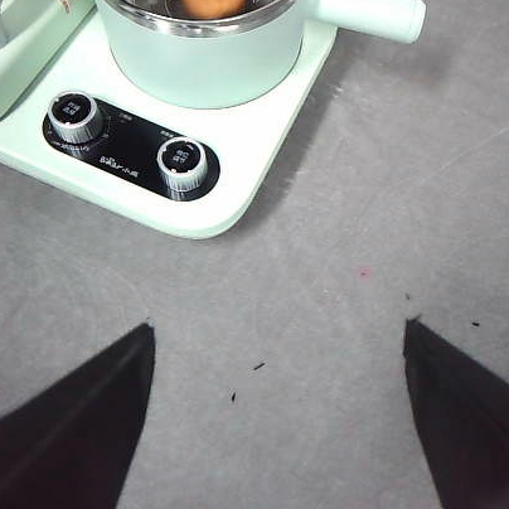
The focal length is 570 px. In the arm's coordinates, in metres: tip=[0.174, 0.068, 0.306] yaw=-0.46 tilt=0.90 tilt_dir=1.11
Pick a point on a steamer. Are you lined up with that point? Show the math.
Steamer: at (205, 43)
Where the gripper would land if it went straight down: (272, 470)
Offset right in the picture ≈ -0.047 m
Offset up in the picture ≈ 0.235 m
Picture right, in the arm's axes = (cos(yaw), sin(yaw)) = (cos(-0.46), sin(-0.46)) = (0.896, -0.444)
Picture up, in the arm's axes = (-sin(yaw), cos(yaw)) = (0.444, 0.896)
Move = offset right * picture right + offset up * picture up = -0.047 * (0.896, -0.444) + 0.235 * (0.444, 0.896) = (0.062, 0.231) m
Goal = tip + move = (0.174, 0.068) + (0.062, 0.231) = (0.236, 0.299) m
Length of the move = sqrt(0.062^2 + 0.231^2) = 0.239 m
Lined up (within 0.02 m)? 0.239 >= 0.02, so no
